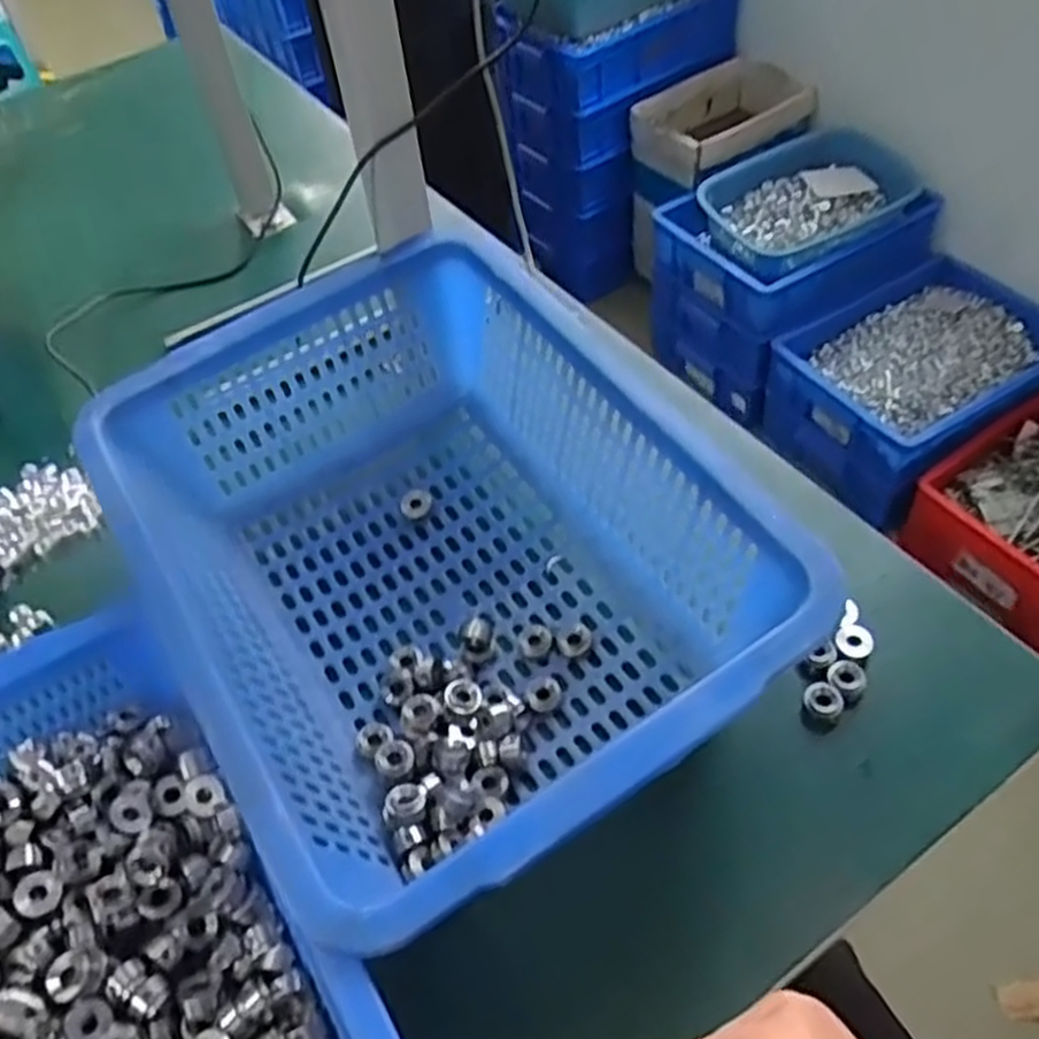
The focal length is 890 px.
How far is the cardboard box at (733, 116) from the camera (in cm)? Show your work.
Edges: (638, 162), (789, 74)
Actual span ≈ 35.2 cm
Span in pixels = √((789 - 638)² + (162 - 74)²) = 175 px
Depth = focal length × actual span / span in pixels = 890 × 35.2 / 175 = 179.0 cm
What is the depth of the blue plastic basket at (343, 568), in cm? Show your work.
Edges: (263, 862), (803, 528)
Actual span ≈ 34.7 cm
Span in pixels = √((803 - 263)² + (862 - 528)²) = 635 px
Depth = focal length × actual span / span in pixels = 890 × 34.7 / 635 = 48.6 cm
